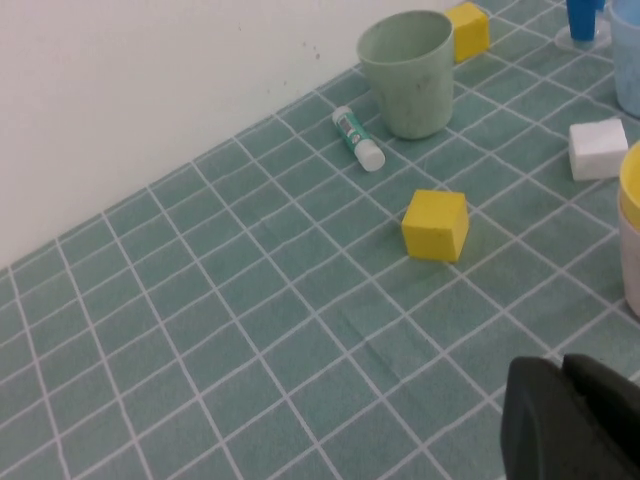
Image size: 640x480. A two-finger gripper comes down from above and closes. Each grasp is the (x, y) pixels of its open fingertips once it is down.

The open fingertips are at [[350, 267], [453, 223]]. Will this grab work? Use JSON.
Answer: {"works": false, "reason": "finger_hits_object"}

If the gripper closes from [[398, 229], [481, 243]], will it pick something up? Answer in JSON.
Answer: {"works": true}

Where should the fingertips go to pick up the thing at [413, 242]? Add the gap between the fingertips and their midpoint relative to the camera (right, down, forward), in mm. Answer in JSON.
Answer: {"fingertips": [[399, 231], [479, 241]], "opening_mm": 58, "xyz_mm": [83, -7, 432]}

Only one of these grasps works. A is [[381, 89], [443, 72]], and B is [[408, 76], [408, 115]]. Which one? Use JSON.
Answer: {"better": "B", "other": "too_narrow"}

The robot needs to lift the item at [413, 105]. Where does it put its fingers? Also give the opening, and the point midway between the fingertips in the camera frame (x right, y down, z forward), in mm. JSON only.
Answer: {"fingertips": [[361, 101], [461, 80]], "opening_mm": 79, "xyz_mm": [70, -123, 482]}

